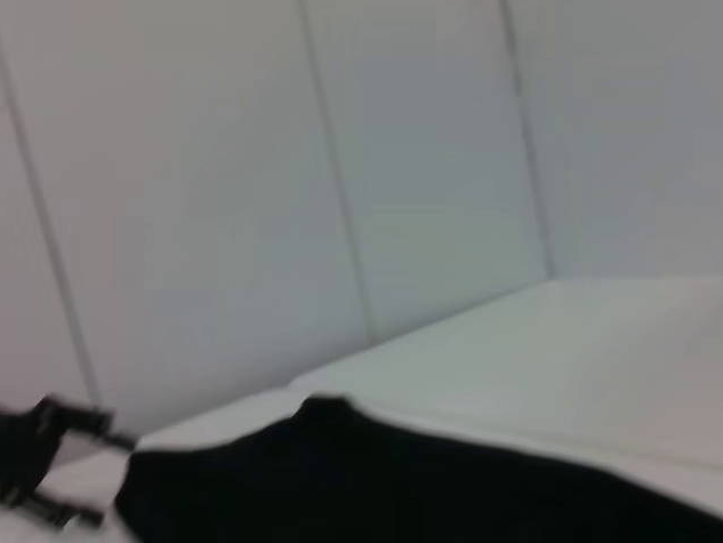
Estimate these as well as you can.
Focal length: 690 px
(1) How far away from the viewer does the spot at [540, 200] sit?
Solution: approximately 48.3 inches
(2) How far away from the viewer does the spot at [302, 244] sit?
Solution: approximately 38.1 inches
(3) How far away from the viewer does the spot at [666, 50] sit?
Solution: approximately 39.0 inches
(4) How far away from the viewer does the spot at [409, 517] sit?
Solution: approximately 18.6 inches
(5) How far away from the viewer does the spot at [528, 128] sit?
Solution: approximately 47.5 inches
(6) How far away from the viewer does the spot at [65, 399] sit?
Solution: approximately 31.3 inches
